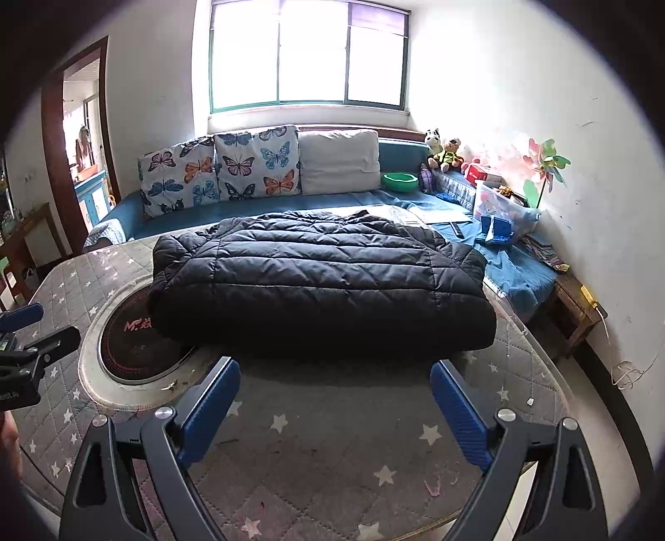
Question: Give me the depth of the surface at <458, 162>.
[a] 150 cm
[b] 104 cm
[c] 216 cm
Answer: [a]

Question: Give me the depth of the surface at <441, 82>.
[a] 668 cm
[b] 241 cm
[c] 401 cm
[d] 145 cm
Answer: [d]

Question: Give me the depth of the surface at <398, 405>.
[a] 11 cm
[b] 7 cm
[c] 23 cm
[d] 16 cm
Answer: [c]

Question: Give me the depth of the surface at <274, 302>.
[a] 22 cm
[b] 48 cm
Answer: [a]

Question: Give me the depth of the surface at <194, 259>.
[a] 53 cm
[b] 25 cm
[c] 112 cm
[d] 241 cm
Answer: [b]

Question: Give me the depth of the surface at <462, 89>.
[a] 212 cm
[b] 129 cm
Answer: [b]

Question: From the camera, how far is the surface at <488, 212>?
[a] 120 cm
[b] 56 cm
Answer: [a]

